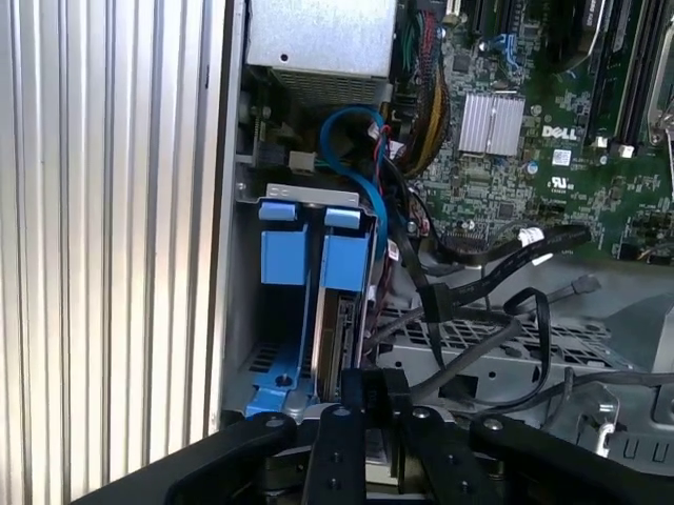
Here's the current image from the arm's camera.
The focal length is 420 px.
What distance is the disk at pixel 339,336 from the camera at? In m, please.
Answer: 0.215 m.
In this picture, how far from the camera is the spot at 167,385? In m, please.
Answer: 0.391 m.
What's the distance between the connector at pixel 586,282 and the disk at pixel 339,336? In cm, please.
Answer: 22.8 cm.
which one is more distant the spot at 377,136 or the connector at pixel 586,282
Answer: The connector at pixel 586,282.
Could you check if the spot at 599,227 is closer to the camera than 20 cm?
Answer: No.
